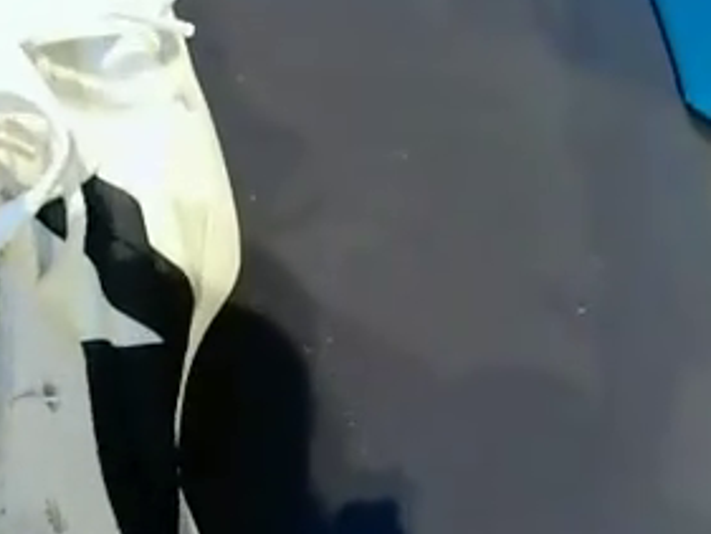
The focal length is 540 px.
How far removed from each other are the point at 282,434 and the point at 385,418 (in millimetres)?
35

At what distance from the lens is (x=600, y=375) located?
0.654ft

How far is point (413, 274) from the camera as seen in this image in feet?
0.600

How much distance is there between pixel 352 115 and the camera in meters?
0.187

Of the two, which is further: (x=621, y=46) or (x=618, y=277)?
(x=621, y=46)

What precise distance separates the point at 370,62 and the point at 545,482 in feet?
0.556

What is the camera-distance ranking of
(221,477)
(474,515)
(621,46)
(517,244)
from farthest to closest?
(621,46) > (517,244) > (474,515) > (221,477)

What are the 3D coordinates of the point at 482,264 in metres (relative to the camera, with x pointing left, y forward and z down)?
(-0.046, 0.191, -0.002)

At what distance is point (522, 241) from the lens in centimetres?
19.7

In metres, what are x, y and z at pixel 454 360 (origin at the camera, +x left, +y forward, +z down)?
(-0.035, 0.182, 0.031)

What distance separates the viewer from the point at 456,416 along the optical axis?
0.179 m

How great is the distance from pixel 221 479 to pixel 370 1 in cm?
18.9

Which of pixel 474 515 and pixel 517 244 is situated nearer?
pixel 474 515

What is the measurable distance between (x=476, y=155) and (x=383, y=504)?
130mm

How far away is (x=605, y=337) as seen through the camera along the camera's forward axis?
20.3cm

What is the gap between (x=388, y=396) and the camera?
0.173 metres

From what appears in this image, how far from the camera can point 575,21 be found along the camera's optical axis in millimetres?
231

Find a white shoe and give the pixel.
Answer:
(8, 509)
